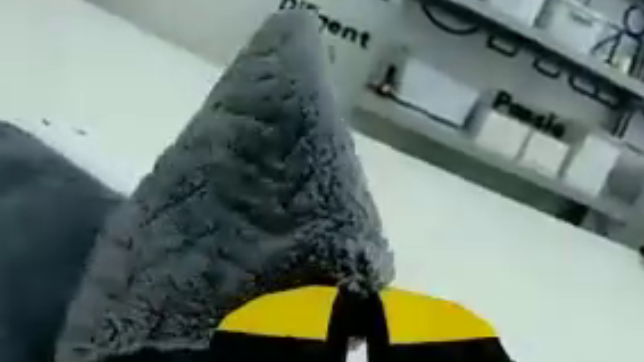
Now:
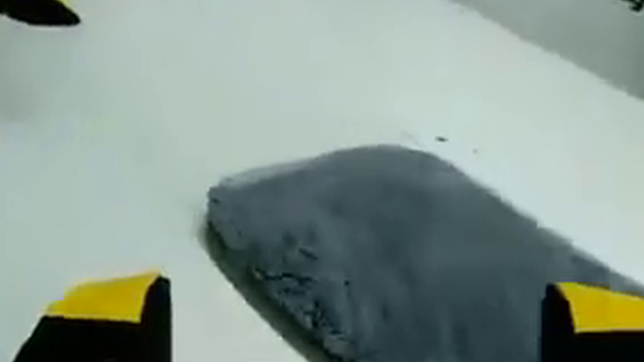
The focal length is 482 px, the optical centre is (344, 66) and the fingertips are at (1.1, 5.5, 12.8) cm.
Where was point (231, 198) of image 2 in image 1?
out of view
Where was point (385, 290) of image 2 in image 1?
out of view
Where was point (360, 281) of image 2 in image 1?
out of view
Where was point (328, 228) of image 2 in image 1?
out of view
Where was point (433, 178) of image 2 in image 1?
[19, 146]
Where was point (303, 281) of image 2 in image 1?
out of view
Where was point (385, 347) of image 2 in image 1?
out of view
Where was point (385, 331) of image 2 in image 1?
out of view
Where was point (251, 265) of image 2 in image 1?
out of view
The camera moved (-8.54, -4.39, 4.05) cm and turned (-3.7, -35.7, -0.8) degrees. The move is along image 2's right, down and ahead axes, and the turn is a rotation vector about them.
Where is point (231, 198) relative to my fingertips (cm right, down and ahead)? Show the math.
Match in image 1: out of view, so can't triangulate
Depth ≈ 23.7 cm
Right of the camera ≈ -5.8 cm
Down from the camera ≈ 6.8 cm
From the fingertips = (right, down, depth) − fingertips = (-5.8, 6.8, 23.7) − (1.1, 5.5, 12.8) = (-6.9, 1.3, 10.9) cm
Between the fingers? no
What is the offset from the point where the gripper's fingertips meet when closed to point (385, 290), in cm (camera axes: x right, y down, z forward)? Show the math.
Match in image 1: out of view, so can't triangulate
Depth ≈ 21.1 cm
Right of the camera ≈ 1.9 cm
Down from the camera ≈ 10.6 cm
From the fingertips = (right, down, depth) − fingertips = (1.9, 10.6, 21.1) − (1.1, 5.5, 12.8) = (0.8, 5.1, 8.3) cm
Between the fingers? no
